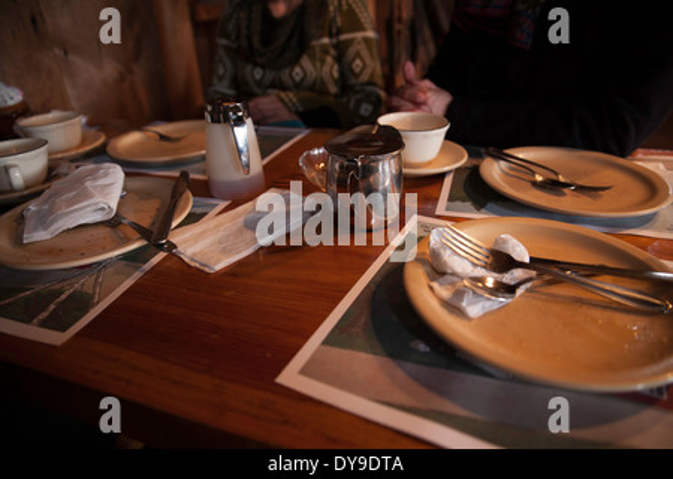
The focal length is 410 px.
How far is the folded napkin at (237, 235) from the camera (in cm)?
70.6
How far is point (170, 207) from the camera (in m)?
0.745
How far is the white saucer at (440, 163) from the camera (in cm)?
93.2
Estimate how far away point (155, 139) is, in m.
1.144
